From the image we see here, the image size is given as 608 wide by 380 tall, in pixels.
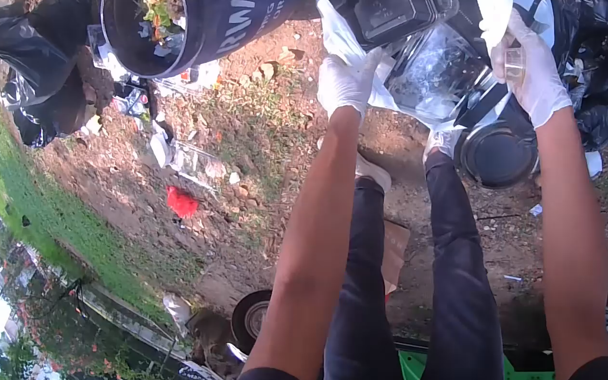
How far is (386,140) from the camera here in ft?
3.244

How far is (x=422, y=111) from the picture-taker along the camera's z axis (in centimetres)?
59.7

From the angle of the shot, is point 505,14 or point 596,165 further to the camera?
point 596,165

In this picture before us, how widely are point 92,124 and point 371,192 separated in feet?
6.168

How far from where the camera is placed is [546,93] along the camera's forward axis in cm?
23.7

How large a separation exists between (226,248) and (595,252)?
1.967m

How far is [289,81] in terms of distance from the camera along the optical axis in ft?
3.142

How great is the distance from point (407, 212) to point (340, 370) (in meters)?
0.827

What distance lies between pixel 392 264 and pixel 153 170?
1463 mm

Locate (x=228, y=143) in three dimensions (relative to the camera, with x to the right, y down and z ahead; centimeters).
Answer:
(-33.0, -19.9, 123.8)

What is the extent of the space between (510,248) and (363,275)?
0.955 metres

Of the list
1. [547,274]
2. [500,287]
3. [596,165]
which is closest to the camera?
[547,274]

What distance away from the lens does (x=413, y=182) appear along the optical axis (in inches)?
42.02

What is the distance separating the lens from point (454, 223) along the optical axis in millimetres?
616

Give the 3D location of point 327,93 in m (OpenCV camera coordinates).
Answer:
(0.036, -0.163, 0.480)

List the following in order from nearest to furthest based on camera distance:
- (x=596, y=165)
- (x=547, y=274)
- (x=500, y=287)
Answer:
1. (x=547, y=274)
2. (x=596, y=165)
3. (x=500, y=287)

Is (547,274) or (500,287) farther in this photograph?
(500,287)

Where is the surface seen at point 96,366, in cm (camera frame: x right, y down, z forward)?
(-586.6, 449.9, 539.4)

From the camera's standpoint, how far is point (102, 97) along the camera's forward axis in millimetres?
1391

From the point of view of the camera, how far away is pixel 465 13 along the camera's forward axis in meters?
0.367

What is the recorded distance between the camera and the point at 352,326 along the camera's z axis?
21.40 inches

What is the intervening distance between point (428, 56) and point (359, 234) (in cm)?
47.3
